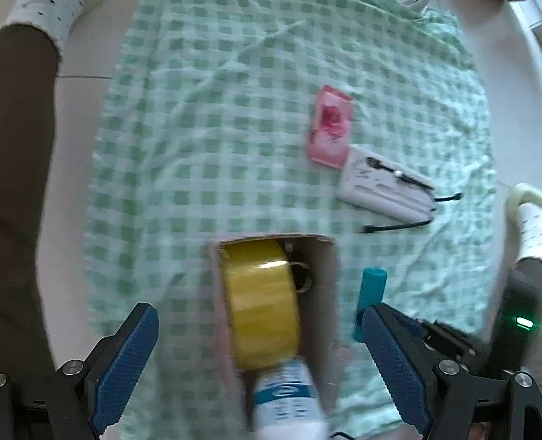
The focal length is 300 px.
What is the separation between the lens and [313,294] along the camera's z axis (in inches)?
10.20

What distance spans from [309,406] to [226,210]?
0.642ft

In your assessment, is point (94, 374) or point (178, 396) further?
point (178, 396)

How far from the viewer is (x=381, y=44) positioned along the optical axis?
14.00 inches

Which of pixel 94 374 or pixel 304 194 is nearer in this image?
pixel 94 374

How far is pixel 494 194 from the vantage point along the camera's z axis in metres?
0.410

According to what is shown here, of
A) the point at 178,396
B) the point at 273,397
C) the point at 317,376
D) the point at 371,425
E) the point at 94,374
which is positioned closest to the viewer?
the point at 94,374

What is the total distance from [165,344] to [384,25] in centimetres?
50.7

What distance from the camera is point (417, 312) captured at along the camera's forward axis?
0.361 m

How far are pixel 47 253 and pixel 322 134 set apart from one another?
0.319 m

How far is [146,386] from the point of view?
250mm

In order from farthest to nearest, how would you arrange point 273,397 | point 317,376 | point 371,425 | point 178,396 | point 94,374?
point 371,425, point 178,396, point 317,376, point 273,397, point 94,374

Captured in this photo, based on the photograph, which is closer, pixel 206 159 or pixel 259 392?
pixel 259 392

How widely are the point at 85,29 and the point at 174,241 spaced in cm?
28.9

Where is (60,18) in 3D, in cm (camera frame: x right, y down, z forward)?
(-21.0, -20.9, 19.1)

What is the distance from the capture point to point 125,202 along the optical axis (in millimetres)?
269

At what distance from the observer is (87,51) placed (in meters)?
0.257

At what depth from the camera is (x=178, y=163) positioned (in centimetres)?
28.2

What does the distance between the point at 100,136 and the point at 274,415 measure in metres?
0.296

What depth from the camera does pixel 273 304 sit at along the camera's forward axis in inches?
7.65

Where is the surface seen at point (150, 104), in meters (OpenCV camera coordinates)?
(-0.123, -0.121, 0.273)

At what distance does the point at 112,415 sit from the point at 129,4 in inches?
16.13

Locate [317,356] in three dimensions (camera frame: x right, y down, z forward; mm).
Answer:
(42, 122, 243)
